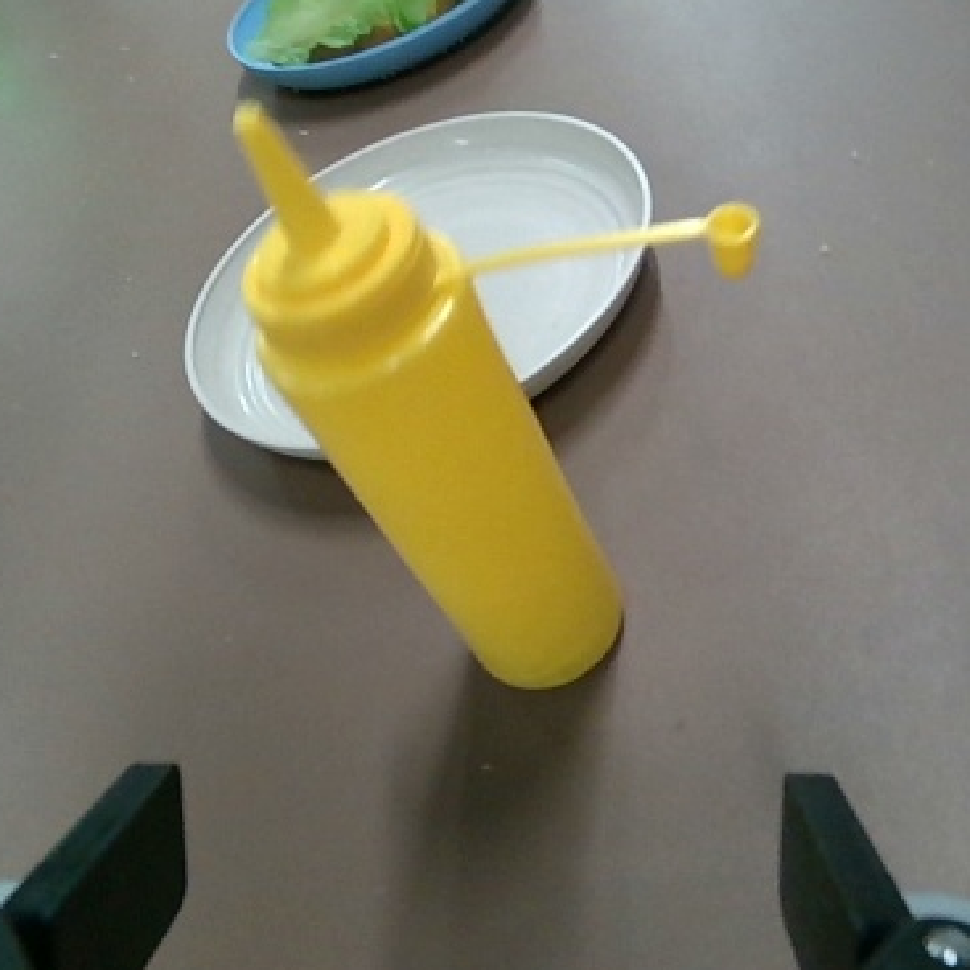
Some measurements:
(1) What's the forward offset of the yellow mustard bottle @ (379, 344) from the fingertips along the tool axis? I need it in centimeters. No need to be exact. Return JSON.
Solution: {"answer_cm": 4}
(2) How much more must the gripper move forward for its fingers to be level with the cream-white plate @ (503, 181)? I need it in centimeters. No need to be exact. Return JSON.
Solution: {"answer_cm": 31}
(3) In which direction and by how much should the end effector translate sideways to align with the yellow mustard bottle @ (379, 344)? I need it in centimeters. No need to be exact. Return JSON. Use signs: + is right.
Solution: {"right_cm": -2}
